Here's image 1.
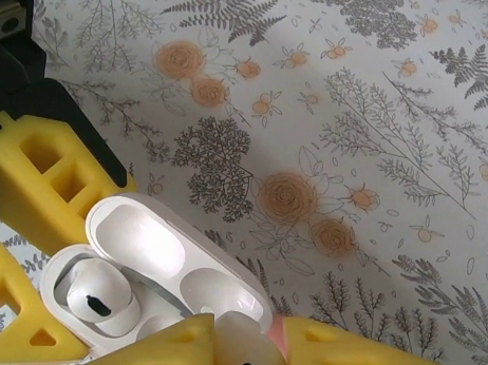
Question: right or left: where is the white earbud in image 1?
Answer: left

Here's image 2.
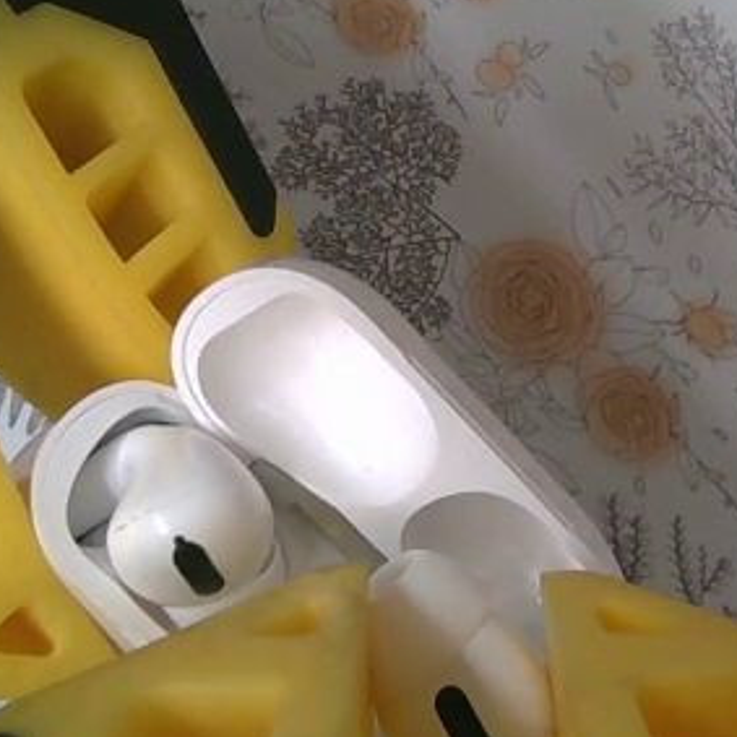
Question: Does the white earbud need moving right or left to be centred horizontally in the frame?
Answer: right

